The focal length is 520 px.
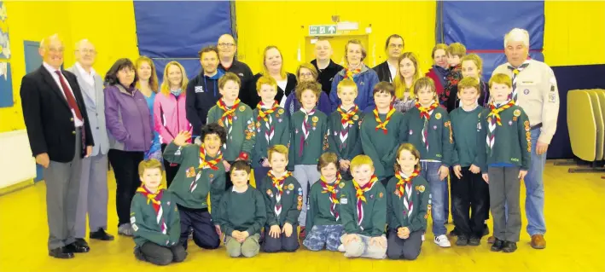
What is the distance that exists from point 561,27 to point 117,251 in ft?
23.5

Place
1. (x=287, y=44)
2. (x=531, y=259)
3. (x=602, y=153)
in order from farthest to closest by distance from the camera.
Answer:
1. (x=287, y=44)
2. (x=602, y=153)
3. (x=531, y=259)

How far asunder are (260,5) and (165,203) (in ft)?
16.7

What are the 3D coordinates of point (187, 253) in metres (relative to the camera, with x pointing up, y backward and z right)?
(-0.84, -3.69, -0.82)

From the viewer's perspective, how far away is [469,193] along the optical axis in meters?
3.81

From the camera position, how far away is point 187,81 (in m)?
4.34

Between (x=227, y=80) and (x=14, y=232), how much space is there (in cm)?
231

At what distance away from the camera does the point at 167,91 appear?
4227 mm

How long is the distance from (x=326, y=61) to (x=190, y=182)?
5.05 feet

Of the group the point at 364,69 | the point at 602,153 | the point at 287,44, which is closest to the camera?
the point at 364,69

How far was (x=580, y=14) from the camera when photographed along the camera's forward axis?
7.88 m

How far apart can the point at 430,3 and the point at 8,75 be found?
586cm

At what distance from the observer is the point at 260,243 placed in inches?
151

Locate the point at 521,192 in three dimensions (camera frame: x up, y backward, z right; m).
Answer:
(-0.61, -5.63, 2.38)

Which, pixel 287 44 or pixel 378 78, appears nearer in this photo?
pixel 378 78

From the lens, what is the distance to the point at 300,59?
26.3ft

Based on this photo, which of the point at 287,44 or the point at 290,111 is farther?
the point at 287,44

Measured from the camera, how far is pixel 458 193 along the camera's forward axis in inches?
150

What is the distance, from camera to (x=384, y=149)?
3.82 m

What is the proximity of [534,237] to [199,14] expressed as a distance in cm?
573

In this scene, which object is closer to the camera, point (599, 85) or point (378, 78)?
point (378, 78)

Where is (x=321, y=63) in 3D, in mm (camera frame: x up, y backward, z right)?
(621, -4434, 161)

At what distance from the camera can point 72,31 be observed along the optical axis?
8.13 m
